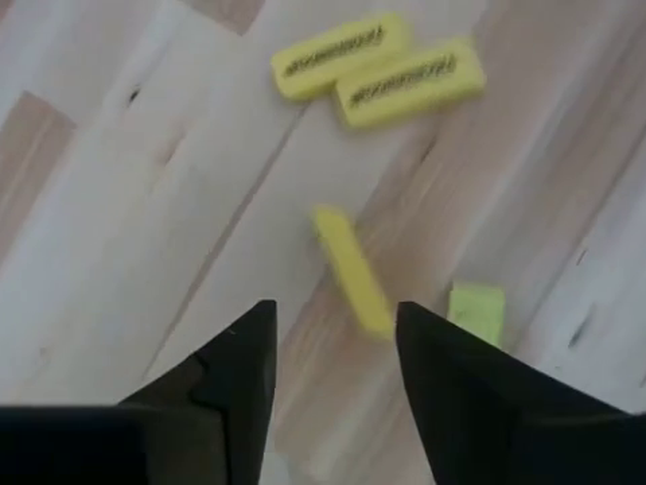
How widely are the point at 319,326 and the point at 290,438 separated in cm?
4.8

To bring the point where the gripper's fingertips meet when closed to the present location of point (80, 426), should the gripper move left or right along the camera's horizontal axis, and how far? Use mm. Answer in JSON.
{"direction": "left", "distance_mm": 23}

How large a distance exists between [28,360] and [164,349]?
0.230 ft

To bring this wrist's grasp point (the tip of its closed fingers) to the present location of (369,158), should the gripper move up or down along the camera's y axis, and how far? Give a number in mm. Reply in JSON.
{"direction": "up", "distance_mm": 55}

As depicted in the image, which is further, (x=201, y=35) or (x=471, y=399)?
(x=201, y=35)

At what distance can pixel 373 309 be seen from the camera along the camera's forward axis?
168mm

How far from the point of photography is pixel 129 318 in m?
0.194

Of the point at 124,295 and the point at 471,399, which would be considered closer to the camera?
the point at 471,399

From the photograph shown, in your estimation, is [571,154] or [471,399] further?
[571,154]

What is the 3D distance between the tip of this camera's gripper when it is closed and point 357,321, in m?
0.074

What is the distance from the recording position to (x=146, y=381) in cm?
19.1

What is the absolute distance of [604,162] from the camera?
17.7 centimetres

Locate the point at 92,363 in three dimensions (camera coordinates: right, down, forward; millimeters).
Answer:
(-106, 55, 195)

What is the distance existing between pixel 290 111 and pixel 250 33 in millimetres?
43

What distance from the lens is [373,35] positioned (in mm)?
183

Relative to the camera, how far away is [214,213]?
0.194 metres

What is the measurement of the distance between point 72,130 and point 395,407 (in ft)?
0.646

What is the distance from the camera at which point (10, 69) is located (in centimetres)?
21.5

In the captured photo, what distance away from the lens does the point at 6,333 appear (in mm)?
201

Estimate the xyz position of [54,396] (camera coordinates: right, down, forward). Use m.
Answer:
(-0.125, 0.072, 0.195)

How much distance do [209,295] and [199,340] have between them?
20 mm

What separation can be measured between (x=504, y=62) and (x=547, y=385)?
6.20 inches

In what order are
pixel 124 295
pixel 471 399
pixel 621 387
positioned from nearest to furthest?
pixel 471 399, pixel 621 387, pixel 124 295

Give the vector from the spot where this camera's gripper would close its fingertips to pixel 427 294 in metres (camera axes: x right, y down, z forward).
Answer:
(0.038, 0.002, 0.070)

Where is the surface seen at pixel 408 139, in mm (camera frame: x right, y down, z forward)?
(36, -43, 187)

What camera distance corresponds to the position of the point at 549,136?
0.180 m

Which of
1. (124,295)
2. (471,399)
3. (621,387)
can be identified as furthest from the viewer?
(124,295)
